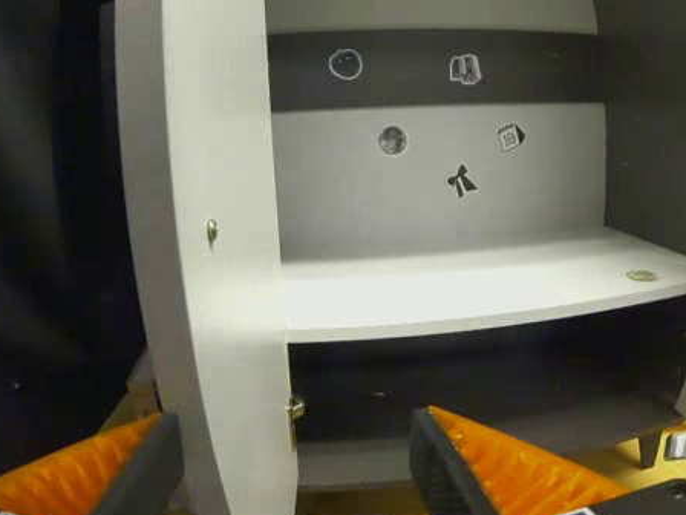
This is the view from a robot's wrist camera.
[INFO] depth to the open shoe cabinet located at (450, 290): 49.0 centimeters.
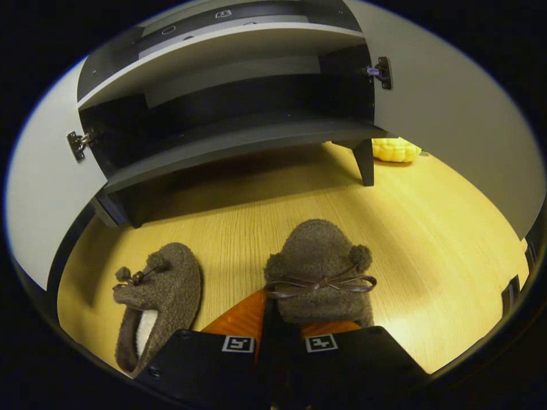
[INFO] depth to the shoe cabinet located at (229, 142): 23.6 centimeters.
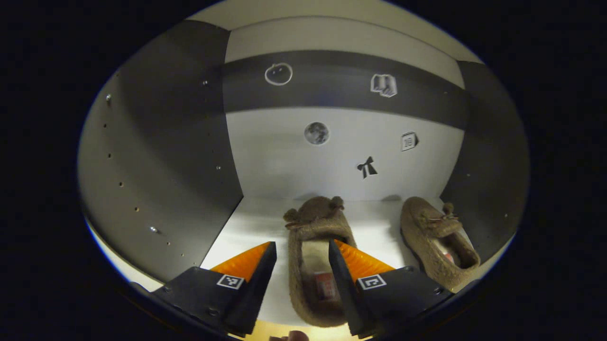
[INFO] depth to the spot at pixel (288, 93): 19.9 centimeters.
